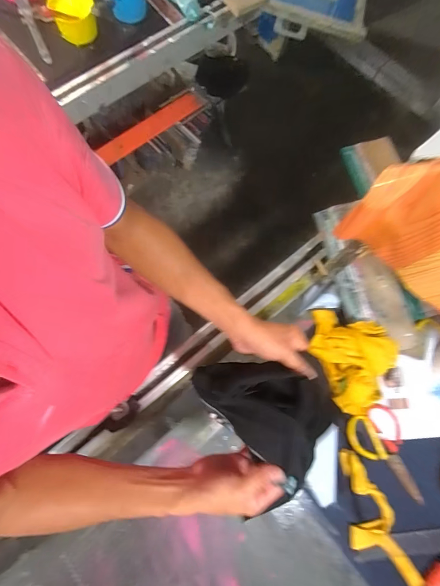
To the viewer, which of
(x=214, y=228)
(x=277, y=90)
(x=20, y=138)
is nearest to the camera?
(x=20, y=138)

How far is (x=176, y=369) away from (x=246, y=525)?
32.5cm

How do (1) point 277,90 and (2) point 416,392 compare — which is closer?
(2) point 416,392

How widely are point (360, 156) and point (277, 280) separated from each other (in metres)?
0.387

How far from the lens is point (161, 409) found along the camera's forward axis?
0.637 m

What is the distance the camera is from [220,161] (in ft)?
5.530

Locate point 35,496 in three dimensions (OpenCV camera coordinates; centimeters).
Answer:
(-22.1, 24.8, 36.5)

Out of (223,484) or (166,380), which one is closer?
(223,484)

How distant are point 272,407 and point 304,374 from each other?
68mm

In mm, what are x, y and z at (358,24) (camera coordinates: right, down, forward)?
(478, -916, 1086)

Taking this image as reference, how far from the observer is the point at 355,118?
173.9 centimetres

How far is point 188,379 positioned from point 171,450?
0.141 meters

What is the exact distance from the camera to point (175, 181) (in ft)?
5.396

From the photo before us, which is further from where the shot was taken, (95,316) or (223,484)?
(223,484)

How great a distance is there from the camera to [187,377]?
64.4 centimetres

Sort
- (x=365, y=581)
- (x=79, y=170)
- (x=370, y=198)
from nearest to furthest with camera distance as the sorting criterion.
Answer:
(x=79, y=170) < (x=370, y=198) < (x=365, y=581)

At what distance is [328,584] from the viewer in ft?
1.815

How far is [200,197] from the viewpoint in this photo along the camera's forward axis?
5.225ft

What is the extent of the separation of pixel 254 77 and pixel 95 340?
1.899 metres

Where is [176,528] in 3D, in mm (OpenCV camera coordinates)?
(-82, 458, 580)

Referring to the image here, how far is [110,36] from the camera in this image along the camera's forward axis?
88.9 cm

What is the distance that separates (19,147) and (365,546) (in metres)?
0.787

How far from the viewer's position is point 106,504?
1.260 feet
